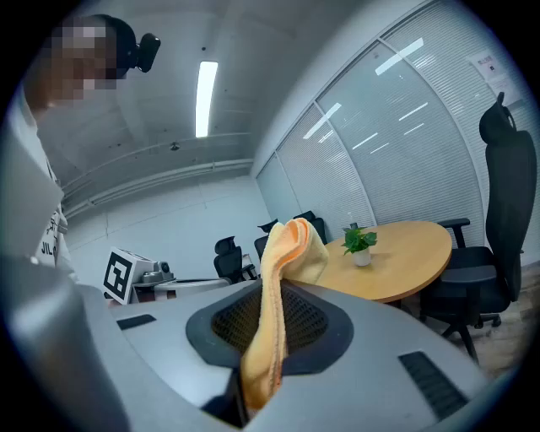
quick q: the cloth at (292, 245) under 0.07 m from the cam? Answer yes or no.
no
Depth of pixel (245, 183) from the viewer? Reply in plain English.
Somewhere near 3.17 m.
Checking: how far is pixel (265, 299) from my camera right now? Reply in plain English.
It's roughly 0.09 m from the lens.
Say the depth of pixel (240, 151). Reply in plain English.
Roughly 3.11 m from the viewpoint.
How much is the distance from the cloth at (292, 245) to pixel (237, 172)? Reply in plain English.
It comes to 3.41 m.
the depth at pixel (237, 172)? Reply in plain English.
Around 3.18 m.
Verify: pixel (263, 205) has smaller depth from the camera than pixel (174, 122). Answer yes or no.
no
